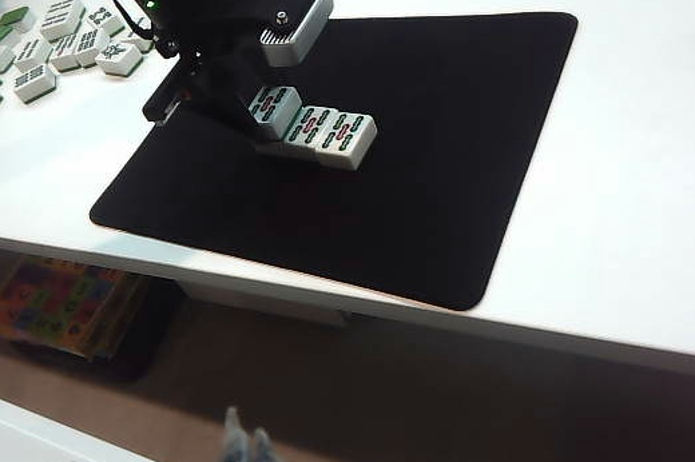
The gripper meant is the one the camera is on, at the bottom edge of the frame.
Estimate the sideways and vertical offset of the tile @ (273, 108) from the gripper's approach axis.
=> 2.5 centimetres to the left, 10.2 centimetres down.
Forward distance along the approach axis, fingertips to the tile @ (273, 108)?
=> 39.7 centimetres.
